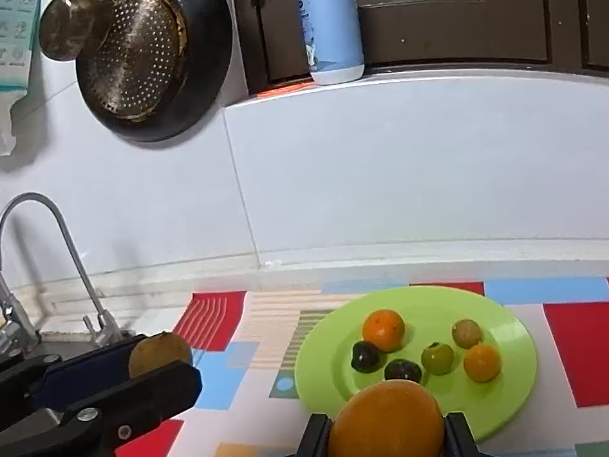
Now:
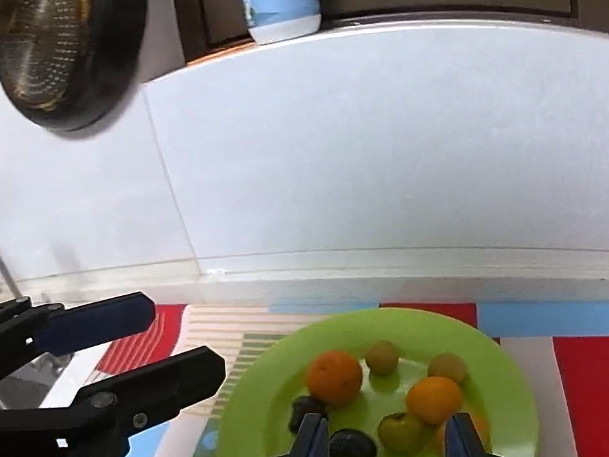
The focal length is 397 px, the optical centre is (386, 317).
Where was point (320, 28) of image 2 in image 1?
[363, 74]
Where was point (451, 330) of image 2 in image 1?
[467, 301]
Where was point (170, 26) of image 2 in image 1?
[238, 61]
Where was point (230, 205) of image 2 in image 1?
[291, 208]
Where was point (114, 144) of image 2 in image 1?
[189, 155]
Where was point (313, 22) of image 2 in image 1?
[359, 70]
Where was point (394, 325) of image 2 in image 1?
[422, 297]
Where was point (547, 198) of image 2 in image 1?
[533, 199]
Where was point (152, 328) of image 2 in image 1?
[215, 310]
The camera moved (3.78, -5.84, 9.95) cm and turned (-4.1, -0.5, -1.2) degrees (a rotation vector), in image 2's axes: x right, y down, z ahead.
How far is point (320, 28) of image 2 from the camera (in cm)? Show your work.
In image 1: (363, 74)
Lens distortion: too large to triangulate
Estimated depth: about 26.3 cm
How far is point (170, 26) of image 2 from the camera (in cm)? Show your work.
In image 1: (238, 61)
Lens distortion: too large to triangulate
Estimated depth: about 25.9 cm
